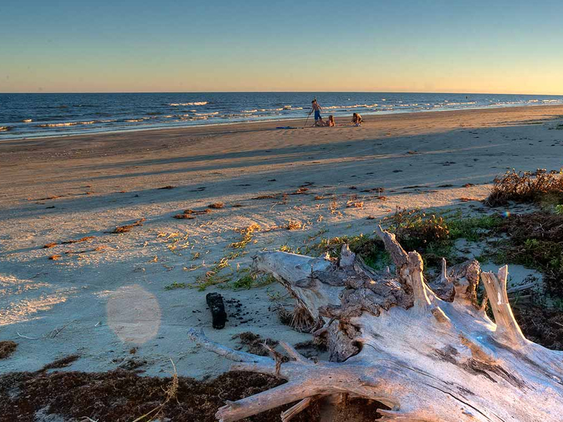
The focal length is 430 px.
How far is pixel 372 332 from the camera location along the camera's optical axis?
2549 millimetres

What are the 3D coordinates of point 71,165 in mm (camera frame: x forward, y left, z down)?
(13566, 6509, -1413)

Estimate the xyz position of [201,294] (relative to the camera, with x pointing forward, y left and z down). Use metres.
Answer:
(4.44, 0.81, 0.85)

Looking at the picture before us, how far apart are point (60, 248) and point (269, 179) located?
5187 millimetres

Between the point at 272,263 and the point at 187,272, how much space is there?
1592 mm

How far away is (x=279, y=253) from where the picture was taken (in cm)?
383

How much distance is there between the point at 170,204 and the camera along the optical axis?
26.9 feet

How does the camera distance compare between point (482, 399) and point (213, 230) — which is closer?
point (482, 399)

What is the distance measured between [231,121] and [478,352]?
32.1 metres

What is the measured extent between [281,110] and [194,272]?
4539cm

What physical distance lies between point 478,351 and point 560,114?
111 ft

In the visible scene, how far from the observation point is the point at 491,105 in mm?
59258

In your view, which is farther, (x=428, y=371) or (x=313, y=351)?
(x=313, y=351)

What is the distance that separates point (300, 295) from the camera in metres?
3.32

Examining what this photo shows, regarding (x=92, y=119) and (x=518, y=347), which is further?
(x=92, y=119)

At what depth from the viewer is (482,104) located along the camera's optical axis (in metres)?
66.1

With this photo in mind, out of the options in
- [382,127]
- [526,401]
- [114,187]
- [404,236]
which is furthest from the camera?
[382,127]

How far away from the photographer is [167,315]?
4060mm

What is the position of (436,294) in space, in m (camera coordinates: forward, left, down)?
(2.87, -1.04, 0.56)

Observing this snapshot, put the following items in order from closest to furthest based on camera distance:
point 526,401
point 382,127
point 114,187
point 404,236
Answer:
point 526,401 → point 404,236 → point 114,187 → point 382,127

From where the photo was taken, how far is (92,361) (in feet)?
10.9

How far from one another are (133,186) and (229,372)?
7714mm

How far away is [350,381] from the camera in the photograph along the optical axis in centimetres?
231
